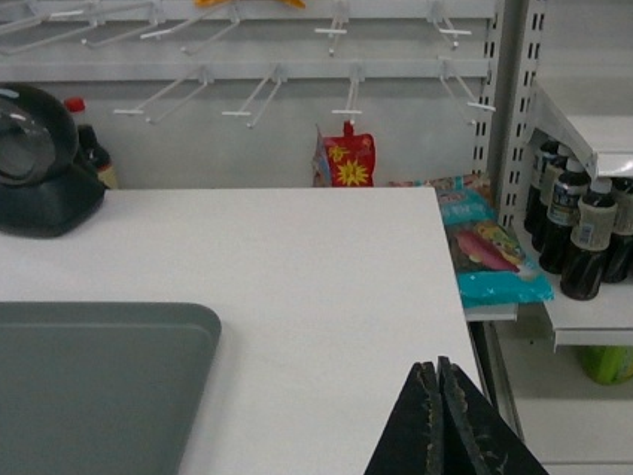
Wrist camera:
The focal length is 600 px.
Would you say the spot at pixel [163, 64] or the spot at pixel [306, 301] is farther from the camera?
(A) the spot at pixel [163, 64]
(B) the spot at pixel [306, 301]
A
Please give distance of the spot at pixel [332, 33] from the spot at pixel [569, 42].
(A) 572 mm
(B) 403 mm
B
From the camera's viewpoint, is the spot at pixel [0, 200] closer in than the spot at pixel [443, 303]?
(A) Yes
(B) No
B
